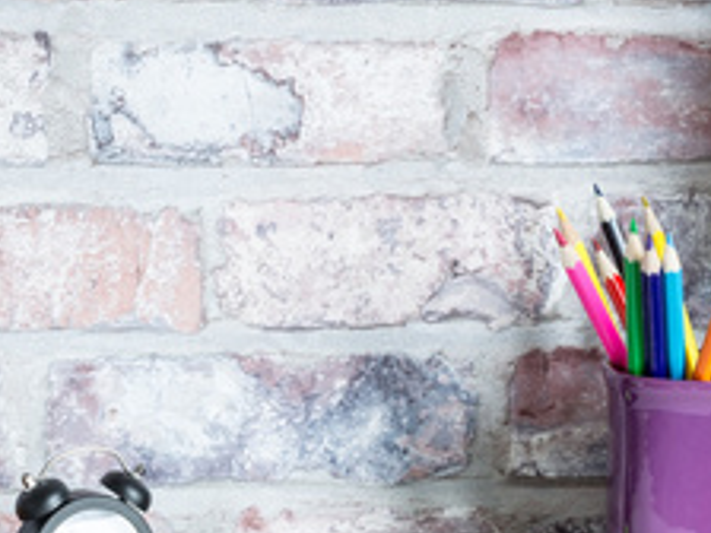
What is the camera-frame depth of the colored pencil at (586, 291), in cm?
88.7
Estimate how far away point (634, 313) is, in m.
0.867
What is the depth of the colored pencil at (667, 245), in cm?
86.4
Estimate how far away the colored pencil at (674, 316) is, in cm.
85.5
